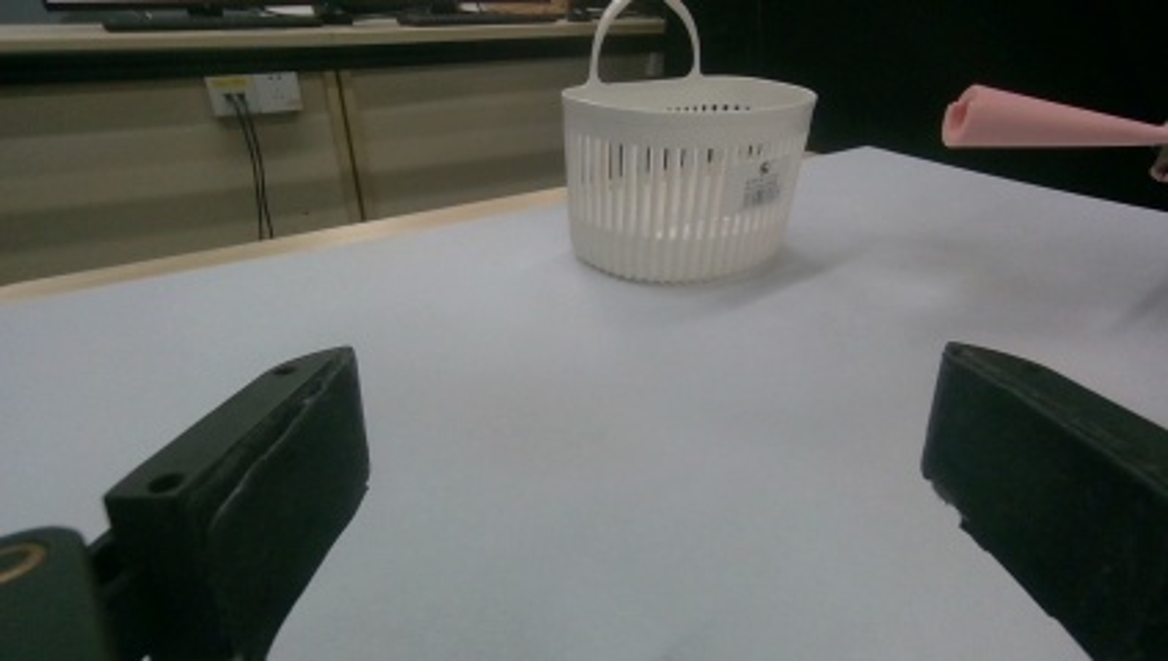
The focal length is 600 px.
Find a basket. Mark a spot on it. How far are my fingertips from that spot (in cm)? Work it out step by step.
Where the fingertips would meet: pixel (636, 370), depth ≈ 11.4 cm
Basket: pixel (684, 144), depth ≈ 30.9 cm
Ahead = object depth − fingertip depth = 30.9 − 11.4 = 19.5 cm
Right of the fingertips ≈ 4.2 cm
Down from the fingertips ≈ -10.4 cm
Straight-line distance = √(ahead² + right² + down²) = √(19.5² + 4.2² + (-10.4)²) = 22.5 cm
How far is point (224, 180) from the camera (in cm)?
127.4
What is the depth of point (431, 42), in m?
1.363
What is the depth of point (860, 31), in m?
1.139
